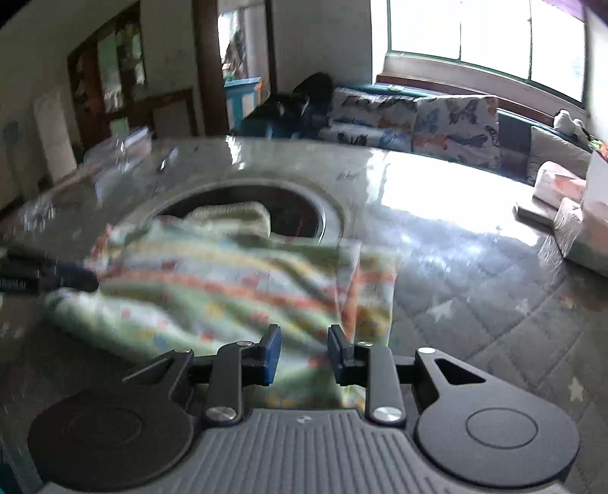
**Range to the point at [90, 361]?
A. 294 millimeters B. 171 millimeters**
B

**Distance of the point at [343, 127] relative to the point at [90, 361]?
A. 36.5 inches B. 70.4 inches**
B

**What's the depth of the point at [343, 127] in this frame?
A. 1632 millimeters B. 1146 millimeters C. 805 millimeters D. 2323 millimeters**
A

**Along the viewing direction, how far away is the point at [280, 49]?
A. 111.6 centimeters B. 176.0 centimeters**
B

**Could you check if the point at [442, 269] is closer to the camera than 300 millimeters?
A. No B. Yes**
B

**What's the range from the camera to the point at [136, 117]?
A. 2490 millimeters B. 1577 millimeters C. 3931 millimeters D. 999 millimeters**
A

